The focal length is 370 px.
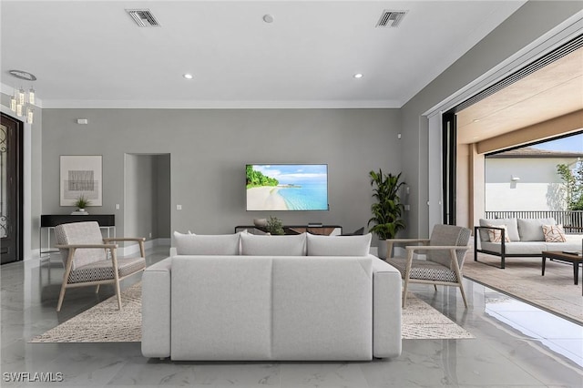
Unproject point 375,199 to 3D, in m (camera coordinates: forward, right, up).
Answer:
(7.31, 1.66, -0.12)

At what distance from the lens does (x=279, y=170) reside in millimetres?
7082

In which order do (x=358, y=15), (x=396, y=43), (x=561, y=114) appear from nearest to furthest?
(x=358, y=15), (x=396, y=43), (x=561, y=114)

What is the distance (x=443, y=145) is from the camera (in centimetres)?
611

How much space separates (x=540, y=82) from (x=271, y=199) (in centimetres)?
462

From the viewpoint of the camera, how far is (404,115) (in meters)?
7.16

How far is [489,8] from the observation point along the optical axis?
3.75m

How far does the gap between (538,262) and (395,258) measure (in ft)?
12.6

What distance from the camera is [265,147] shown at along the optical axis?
730 centimetres

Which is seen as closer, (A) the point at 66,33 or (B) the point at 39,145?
(A) the point at 66,33

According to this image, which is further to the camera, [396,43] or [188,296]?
[396,43]

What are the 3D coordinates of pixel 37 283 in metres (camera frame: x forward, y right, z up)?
(4.80, -3.28, -1.16)

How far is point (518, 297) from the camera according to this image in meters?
4.07

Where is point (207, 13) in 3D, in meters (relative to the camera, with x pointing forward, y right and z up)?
(3.89, -0.88, 1.89)

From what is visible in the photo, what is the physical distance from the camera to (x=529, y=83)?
17.2ft

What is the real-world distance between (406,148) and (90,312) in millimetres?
5713

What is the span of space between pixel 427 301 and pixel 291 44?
3.42 m

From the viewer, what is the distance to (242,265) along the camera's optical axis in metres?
2.38

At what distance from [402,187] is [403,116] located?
1.38 metres

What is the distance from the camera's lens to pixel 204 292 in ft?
7.72

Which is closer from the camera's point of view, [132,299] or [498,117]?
[132,299]

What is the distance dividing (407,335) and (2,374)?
106 inches

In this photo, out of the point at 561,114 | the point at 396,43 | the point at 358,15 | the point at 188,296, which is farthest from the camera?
the point at 561,114
